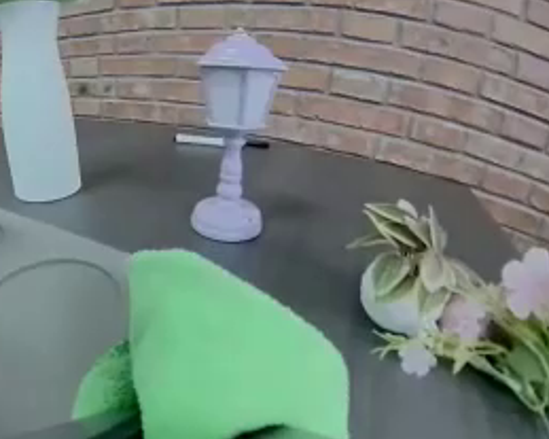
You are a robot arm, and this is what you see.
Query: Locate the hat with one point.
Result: I don't see the hat anywhere in the frame.
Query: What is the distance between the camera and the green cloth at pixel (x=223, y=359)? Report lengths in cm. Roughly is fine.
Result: 9 cm.
